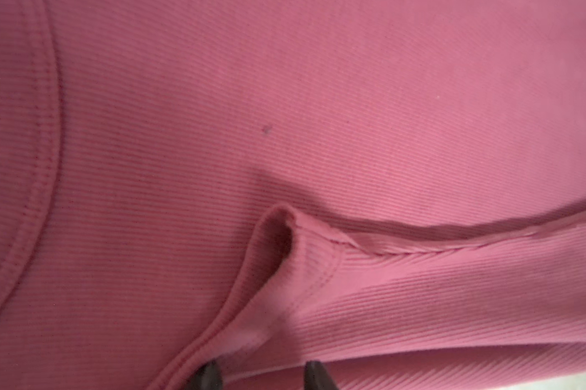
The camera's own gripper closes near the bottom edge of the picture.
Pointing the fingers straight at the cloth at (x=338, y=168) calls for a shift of 32 mm right and 55 mm up.
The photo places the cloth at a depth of 109 mm.
